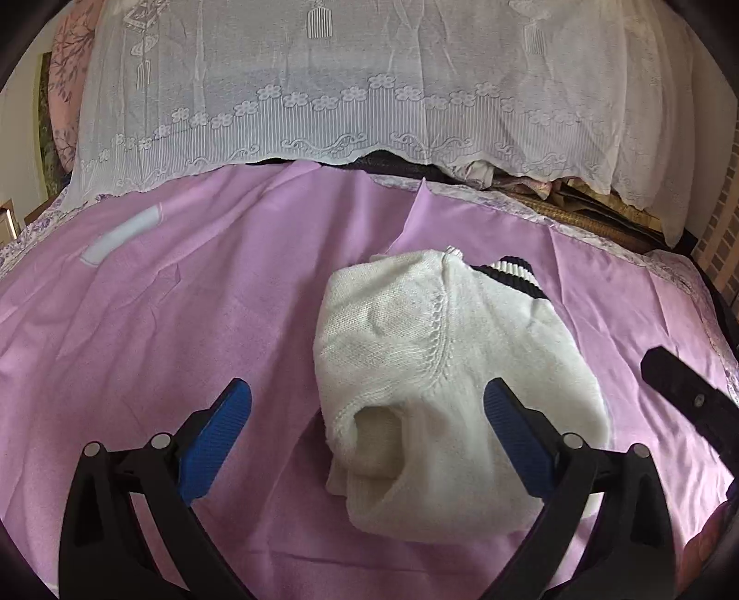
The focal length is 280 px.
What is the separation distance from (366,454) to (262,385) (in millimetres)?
83

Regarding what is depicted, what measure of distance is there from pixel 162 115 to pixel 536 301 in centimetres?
78.4

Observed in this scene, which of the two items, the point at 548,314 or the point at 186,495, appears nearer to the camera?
the point at 186,495

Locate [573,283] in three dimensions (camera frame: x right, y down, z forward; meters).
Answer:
(0.292, -0.028, 0.326)

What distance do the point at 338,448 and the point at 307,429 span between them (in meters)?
0.037

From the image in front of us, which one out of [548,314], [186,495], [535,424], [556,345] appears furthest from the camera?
[548,314]

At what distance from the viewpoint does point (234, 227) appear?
0.311 metres

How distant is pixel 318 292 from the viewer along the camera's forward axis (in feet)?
0.785

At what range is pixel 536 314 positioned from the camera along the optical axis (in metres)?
0.204

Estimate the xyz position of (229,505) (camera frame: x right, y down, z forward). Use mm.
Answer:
(-68, 100, 102)

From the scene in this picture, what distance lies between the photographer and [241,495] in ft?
0.356

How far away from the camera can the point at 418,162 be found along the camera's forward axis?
1.815 ft

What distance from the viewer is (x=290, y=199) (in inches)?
14.87

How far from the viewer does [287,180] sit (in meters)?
0.417

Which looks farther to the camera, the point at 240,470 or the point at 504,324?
the point at 504,324

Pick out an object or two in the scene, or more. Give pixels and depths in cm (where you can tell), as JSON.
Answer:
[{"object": "white lace cover", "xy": [346, 87]}, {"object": "small white knit sweater", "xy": [444, 369], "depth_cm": 15.3}, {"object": "black-and-white striped ribbed band", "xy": [511, 272]}, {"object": "purple sheet", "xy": [185, 332], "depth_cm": 18.6}]

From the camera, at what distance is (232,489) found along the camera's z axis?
109 mm

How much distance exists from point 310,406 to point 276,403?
0.068 ft
